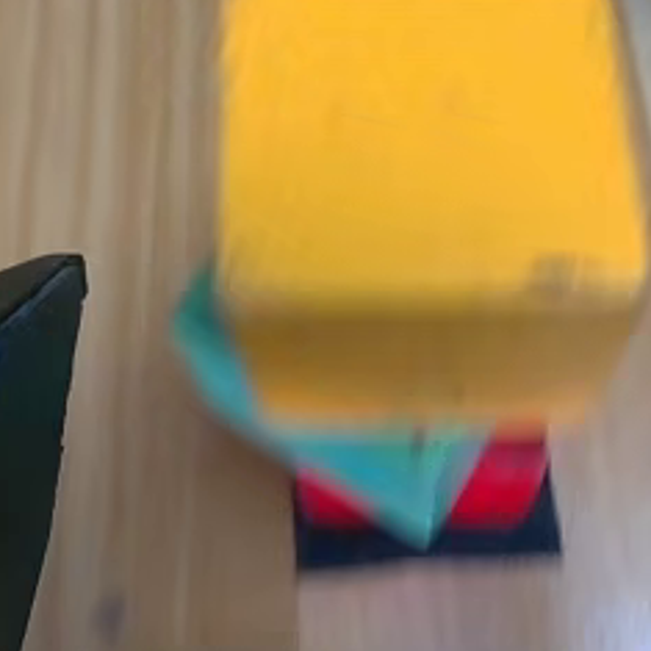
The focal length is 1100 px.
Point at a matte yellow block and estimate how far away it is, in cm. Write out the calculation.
Pixel: (433, 203)
Opposite edges: (223, 182), (638, 182)
Size in pixels = 638 - 223 = 415 px
True size ≈ 3.7 cm
Distance = focal length · true size / size in pixels = 1100 · 3.7 / 415 = 9.8 cm
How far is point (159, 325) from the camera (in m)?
0.231
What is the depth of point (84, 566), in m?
0.210
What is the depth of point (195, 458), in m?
0.218
